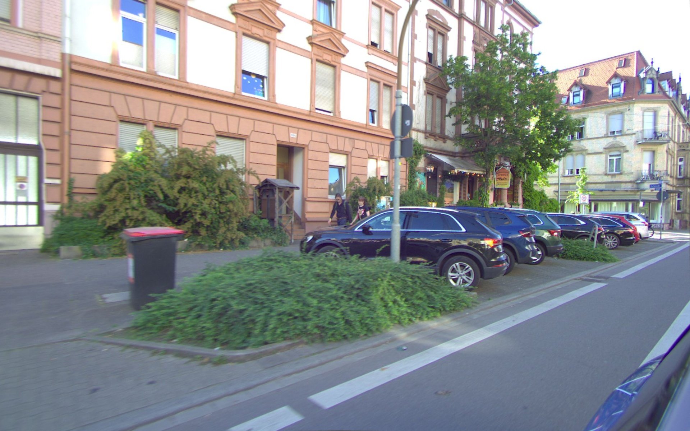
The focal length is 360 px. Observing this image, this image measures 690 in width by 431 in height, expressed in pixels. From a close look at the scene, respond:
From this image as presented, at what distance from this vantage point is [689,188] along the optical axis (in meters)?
38.4

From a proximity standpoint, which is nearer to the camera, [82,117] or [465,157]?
[82,117]

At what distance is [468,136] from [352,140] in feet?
29.1

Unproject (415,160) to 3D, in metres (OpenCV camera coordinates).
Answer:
(3.92, -2.58, 18.58)

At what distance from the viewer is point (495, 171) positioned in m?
20.2

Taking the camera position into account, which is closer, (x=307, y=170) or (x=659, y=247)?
(x=307, y=170)

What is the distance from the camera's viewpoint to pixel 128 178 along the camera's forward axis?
8967mm

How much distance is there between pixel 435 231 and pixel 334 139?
9101 millimetres

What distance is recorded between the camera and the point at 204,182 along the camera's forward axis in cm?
1020

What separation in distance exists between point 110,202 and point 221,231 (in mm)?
2784

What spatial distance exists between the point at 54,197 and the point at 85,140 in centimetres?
163

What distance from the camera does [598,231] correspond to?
44.5 feet

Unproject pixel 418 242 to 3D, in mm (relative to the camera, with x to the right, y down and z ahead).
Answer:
(1520, 578, 6968)

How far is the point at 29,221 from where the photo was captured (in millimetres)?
9145

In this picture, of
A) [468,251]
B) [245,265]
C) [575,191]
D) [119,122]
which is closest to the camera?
[245,265]

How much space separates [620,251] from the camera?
13877 mm

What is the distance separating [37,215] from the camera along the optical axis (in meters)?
9.24

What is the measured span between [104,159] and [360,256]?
7.98 meters

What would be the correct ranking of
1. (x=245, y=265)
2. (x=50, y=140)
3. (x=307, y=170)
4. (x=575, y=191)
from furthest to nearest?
(x=575, y=191)
(x=307, y=170)
(x=50, y=140)
(x=245, y=265)

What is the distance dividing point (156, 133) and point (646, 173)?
1659 inches

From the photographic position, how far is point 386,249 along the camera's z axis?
717 centimetres

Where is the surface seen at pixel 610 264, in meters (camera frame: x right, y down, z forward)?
(8.27, 1.55, 10.91)

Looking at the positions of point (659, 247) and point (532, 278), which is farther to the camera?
point (659, 247)
